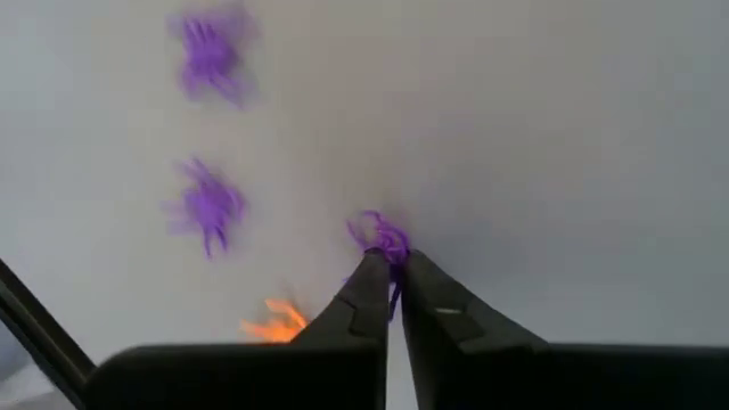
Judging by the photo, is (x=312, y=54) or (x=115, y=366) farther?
(x=312, y=54)

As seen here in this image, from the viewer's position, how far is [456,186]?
0.10 m

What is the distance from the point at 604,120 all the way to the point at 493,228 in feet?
0.12

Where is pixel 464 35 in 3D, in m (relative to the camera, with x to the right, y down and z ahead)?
(0.025, -0.041, 0.090)

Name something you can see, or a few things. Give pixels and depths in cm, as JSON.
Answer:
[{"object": "purple spider", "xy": [385, 237], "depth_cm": 11.0}]

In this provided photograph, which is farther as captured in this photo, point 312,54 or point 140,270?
point 140,270

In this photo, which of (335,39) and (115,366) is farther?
(335,39)

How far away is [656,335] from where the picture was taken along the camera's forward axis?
0.10m

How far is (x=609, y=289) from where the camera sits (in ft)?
0.31

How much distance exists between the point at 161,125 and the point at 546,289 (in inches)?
5.04

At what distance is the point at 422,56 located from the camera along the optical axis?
0.308ft

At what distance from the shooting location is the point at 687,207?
85 millimetres

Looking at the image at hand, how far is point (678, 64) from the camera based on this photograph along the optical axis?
80 millimetres

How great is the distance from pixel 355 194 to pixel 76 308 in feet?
0.45

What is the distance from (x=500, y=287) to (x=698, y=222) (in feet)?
0.15

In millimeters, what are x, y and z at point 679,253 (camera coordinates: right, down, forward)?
(76, 12, 88)

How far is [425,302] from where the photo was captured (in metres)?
0.07

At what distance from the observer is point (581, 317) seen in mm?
99
